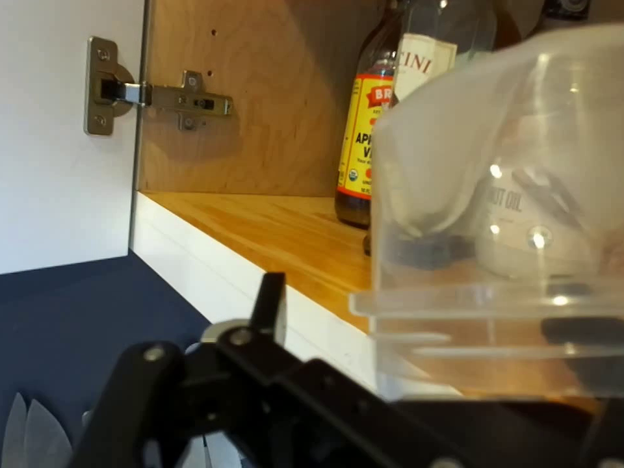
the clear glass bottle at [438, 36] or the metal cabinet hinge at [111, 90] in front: The clear glass bottle.
